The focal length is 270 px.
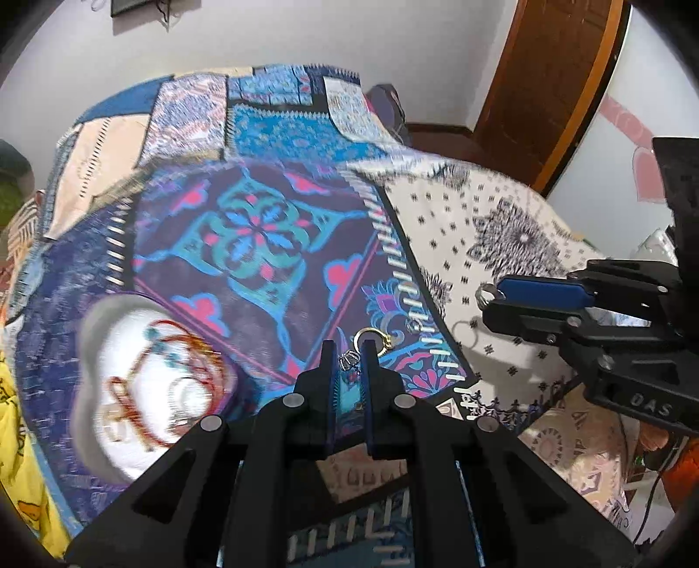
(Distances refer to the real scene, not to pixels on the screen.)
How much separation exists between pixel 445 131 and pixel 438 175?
1935 millimetres

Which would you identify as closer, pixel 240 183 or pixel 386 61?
pixel 240 183

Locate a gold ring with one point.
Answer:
[371, 339]

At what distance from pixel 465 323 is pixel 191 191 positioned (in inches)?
9.07

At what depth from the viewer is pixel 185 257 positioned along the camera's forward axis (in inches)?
5.94

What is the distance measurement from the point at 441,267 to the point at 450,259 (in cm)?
1.4

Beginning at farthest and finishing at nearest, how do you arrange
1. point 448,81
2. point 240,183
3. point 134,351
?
point 448,81, point 240,183, point 134,351

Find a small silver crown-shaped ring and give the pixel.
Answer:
(348, 361)

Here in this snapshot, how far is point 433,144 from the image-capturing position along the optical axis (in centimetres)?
163.1

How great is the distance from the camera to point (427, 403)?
0.253 ft

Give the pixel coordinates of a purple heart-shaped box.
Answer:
(94,315)

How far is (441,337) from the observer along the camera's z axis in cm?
17.4

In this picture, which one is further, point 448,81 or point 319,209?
point 448,81

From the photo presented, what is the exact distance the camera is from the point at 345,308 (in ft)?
0.548

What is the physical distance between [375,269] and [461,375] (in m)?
0.093

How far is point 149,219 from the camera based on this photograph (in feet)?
0.505

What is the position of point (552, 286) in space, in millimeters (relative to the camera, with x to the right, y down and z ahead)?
(104, 3, 110)

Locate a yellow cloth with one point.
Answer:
(18, 420)

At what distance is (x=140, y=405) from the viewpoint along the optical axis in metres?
0.087

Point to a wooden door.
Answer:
(546, 83)

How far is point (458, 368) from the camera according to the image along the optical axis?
0.160 meters

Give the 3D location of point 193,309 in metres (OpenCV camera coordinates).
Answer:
(-0.096, 0.017, 0.143)
